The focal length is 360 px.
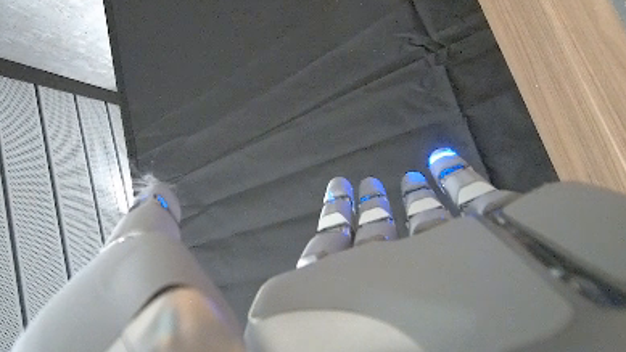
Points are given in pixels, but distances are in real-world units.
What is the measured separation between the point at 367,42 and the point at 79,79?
1661mm

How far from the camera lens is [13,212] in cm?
123.3

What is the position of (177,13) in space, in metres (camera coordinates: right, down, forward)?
(-0.364, -0.401, 0.895)

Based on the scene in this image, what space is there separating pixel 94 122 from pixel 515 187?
1.842m

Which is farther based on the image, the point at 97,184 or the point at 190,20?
the point at 97,184

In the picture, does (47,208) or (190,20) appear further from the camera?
(47,208)

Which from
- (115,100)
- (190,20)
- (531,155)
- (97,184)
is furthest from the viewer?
(115,100)

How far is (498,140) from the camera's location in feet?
2.036

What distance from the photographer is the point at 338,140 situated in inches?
28.41

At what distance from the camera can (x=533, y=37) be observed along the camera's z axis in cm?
43.3

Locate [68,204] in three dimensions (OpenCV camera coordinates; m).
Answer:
(-1.070, 0.117, 1.451)

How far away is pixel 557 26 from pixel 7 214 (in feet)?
5.361

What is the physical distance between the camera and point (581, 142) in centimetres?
42.5

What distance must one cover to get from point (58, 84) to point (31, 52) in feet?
0.718

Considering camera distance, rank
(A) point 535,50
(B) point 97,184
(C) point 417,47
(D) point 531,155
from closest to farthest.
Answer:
(A) point 535,50 < (D) point 531,155 < (C) point 417,47 < (B) point 97,184

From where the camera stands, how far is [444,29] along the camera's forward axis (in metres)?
0.646

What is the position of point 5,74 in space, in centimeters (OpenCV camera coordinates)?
(-130.2, -39.3, 134.4)

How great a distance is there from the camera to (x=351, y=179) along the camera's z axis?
71.2 cm

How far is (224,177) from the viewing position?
0.812 metres

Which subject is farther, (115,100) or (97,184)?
(115,100)

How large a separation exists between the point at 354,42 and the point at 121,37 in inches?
28.13

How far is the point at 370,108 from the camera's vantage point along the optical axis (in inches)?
27.42

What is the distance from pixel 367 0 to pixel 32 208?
1.431 metres
